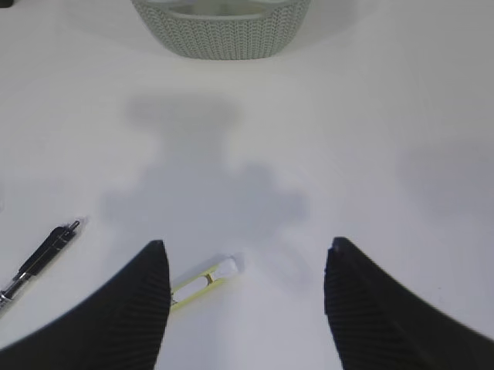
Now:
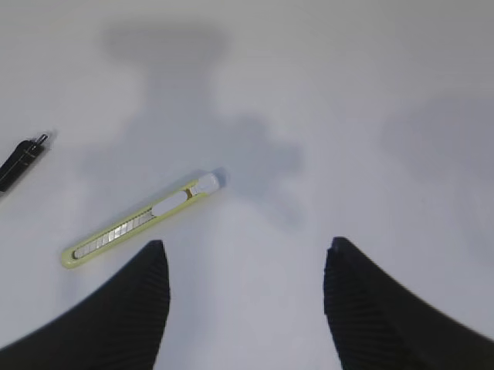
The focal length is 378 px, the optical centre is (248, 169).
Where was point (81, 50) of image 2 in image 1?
[116, 144]
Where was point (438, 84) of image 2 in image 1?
[443, 174]
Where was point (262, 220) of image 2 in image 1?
[279, 306]
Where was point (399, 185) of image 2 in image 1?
[413, 272]
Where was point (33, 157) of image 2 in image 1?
[65, 242]
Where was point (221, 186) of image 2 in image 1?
[239, 272]
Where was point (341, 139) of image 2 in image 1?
[354, 226]
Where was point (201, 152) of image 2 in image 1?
[220, 237]
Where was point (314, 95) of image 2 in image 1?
[327, 184]
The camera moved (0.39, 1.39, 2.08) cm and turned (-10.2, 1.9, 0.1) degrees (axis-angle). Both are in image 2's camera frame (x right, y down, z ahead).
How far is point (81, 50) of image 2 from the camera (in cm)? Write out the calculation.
Same point in image 1: (116, 144)
Lens distortion: small
Without the rotation = (116, 144) rotated by (10.2, -1.9, -0.1) degrees = (98, 74)
Disparity in y = 74 - 50 = 24 px
Pixels from centre = 74 - 169 = -95 px
Depth = (focal length * move down - pixels from centre * move ahead) / disparity = (378 * 1.39 - (-95) * 2.08) / 24 = (525.42 - (-197.6)) / 24 = 723.02 / 24 = 30.1 cm
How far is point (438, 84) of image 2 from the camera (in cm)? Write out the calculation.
Same point in image 1: (443, 174)
Lens distortion: small
Without the rotation = (443, 174) rotated by (10.2, -1.9, -0.1) degrees = (430, 106)
Disparity in y = 106 - 84 = 22 px
Pixels from centre = 106 - 169 = -63 px
Depth = (focal length * move down - pixels from centre * move ahead) / disparity = (378 * 1.39 - (-63) * 2.08) / 22 = (525.42 - (-131.04)) / 22 = 656.46 / 22 = 29.8 cm
